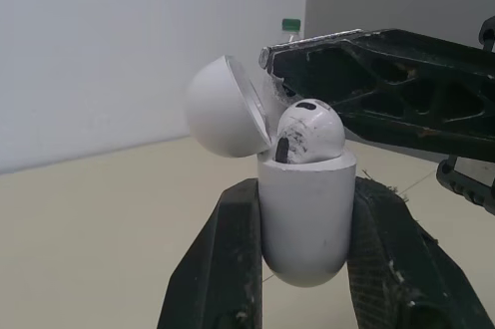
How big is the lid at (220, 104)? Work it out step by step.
Real size ≈ 2.0 cm
Endpoints: (205, 67), (241, 157)
Apparent size = √((241 − 205)² + (157 − 67)²) = 97 px
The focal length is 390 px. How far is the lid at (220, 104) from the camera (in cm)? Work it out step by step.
Distance from the camera = focal length × real size / apparent size = 390 × 2.0 / 97 = 8.0 cm
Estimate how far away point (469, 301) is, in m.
0.060
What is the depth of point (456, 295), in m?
0.060
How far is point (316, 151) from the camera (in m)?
0.077
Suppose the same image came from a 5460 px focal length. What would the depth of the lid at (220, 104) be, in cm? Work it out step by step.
Distance from the camera = focal length × real size / apparent size = 5460 × 2.0 / 97 = 112.6 cm
